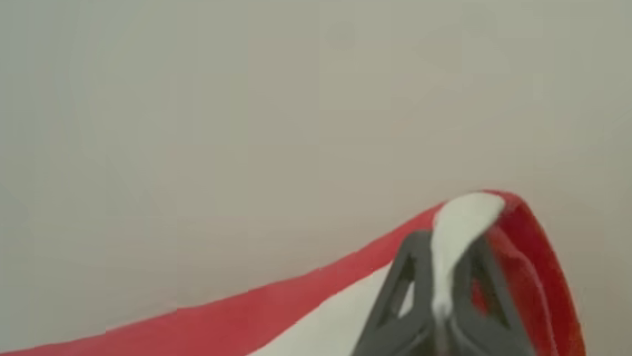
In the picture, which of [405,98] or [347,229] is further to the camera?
[347,229]

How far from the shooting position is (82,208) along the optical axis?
30.2 centimetres

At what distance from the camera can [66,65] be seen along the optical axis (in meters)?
0.273

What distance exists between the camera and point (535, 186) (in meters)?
0.211

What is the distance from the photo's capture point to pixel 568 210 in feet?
0.685

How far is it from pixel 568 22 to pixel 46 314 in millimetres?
313

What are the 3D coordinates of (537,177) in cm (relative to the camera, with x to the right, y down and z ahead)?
(8.8, -0.1, 20.9)

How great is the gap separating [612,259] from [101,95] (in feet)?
0.763

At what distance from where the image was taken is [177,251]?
29.1cm

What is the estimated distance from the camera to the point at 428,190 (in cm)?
22.9

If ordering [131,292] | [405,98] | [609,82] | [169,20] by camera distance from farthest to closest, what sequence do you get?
[131,292] > [169,20] > [405,98] > [609,82]

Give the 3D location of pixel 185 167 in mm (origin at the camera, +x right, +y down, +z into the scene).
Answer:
(-56, -4, 270)

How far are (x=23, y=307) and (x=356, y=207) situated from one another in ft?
0.700

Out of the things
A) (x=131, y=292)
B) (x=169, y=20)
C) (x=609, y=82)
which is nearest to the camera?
(x=609, y=82)

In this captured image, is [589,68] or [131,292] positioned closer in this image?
[589,68]

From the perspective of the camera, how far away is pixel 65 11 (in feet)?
0.863

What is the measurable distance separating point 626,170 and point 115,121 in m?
0.222

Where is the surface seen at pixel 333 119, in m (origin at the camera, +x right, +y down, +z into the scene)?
(0.008, -0.024, 0.234)

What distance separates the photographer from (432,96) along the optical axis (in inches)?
8.44

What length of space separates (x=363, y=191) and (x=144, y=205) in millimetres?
109

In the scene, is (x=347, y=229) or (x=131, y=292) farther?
(x=131, y=292)

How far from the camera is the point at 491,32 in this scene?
0.648 feet
